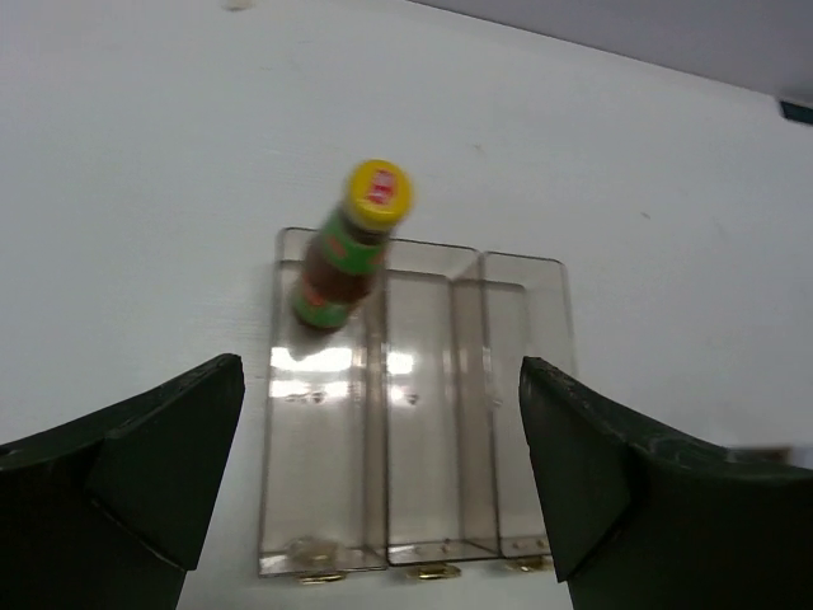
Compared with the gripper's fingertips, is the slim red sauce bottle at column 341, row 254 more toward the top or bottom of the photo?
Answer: Top.
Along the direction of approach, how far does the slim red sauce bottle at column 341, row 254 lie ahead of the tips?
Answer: 11 cm.
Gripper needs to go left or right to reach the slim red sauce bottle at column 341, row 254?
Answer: Left.
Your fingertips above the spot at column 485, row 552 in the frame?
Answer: Yes.
